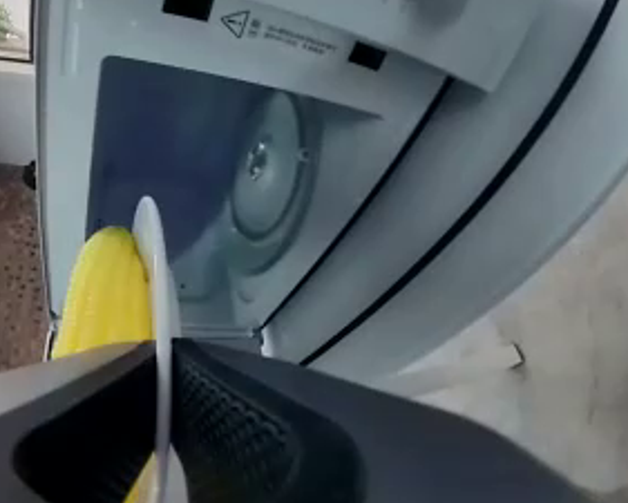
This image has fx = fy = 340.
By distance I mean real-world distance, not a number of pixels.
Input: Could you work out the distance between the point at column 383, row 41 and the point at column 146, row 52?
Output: Around 11.2 cm, point to point.
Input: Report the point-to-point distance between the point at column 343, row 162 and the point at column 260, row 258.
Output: Estimated: 13.6 cm.
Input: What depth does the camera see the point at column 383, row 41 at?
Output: About 14.0 cm from the camera.
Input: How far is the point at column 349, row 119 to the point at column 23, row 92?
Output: Looks like 334.3 cm.
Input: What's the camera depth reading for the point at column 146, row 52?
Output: Maybe 12.8 cm.
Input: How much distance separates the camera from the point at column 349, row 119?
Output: Its depth is about 24.3 cm.
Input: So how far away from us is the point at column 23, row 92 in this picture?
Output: I'd estimate 199.9 cm.
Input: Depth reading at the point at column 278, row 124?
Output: About 33.6 cm from the camera.
